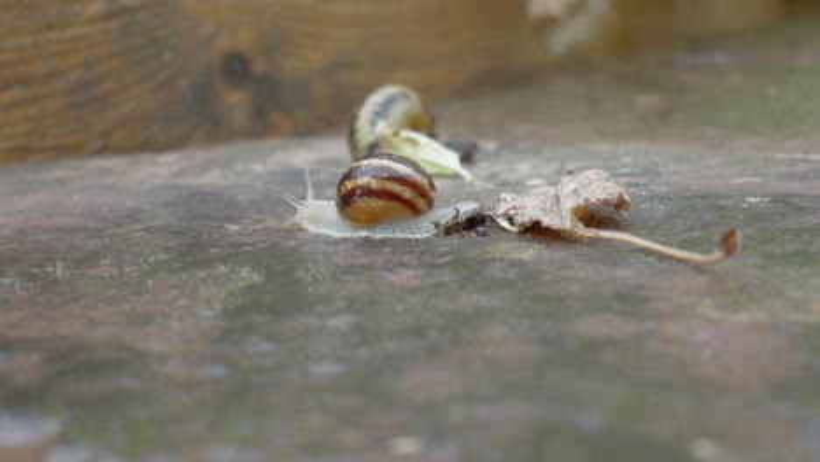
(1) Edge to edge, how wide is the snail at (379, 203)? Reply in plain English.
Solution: The estimated width of the snail at (379, 203) is 1.7 cm.
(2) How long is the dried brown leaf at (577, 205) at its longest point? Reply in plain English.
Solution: The longest side of the dried brown leaf at (577, 205) is approximately 4.7 cm.
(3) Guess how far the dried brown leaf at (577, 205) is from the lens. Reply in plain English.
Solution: The camera is separated from the dried brown leaf at (577, 205) by 30.8 cm.
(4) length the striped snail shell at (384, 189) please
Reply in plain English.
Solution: From one end to the other, the striped snail shell at (384, 189) is roughly 2.0 cm.
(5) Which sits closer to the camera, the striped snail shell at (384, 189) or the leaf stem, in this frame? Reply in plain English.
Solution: Comparing the striped snail shell at (384, 189) with the leaf stem, the nearer to the camera is the leaf stem.
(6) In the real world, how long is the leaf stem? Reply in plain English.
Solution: The object referred to as the leaf stem is roughly 2.9 cm long.
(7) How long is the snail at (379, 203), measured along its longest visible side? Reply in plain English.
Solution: Tip to tip, the snail at (379, 203) measures about 4.4 cm.
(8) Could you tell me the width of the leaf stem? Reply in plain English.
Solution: The width across the leaf stem works out to 0.2 cm.
